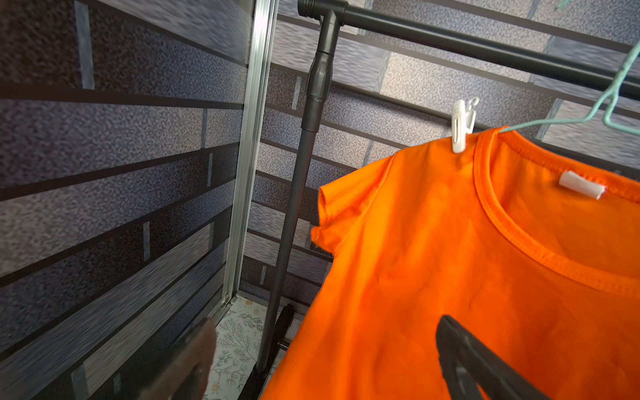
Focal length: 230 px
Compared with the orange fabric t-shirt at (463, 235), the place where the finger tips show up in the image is lower.
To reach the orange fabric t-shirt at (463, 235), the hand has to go right.
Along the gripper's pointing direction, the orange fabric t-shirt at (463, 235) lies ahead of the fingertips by 14.0 centimeters.
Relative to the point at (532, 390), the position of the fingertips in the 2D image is higher.
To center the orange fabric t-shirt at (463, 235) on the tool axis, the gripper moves 15.3 centimeters to the right and 5.7 centimeters down.
